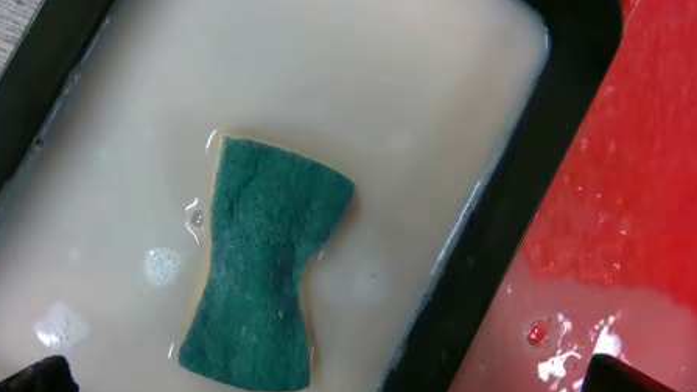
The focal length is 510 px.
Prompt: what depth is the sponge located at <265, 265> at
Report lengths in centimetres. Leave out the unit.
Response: 19.6

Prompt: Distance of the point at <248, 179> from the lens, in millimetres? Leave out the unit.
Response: 191

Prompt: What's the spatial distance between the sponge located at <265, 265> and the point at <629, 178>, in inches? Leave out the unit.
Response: 7.4

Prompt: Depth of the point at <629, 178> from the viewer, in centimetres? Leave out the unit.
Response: 25.8

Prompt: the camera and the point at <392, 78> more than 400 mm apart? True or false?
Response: false

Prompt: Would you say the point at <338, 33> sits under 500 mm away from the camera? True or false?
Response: true

